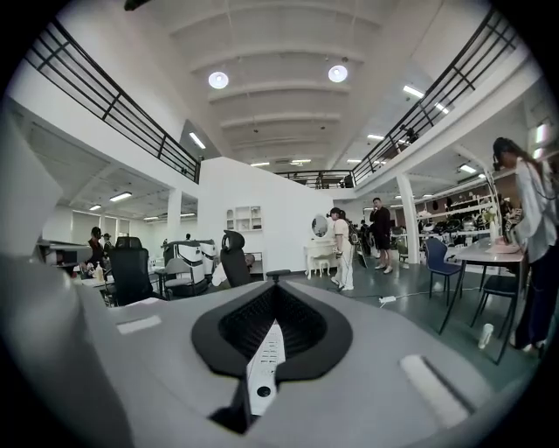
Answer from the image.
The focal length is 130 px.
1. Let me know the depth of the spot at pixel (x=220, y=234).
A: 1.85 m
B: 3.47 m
B
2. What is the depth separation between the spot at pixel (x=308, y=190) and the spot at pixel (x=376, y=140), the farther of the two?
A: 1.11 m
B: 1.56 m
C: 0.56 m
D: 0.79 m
B
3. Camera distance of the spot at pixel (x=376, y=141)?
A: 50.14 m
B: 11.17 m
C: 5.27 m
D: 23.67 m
C
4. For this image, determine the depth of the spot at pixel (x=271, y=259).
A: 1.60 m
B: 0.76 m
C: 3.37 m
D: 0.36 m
C
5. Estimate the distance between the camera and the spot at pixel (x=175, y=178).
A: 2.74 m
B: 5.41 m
A
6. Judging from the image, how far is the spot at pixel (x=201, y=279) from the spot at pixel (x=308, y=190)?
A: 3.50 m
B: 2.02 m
A
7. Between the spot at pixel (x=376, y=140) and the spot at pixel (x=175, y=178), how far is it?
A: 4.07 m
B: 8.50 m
B
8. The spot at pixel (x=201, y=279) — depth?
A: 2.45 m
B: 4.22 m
A
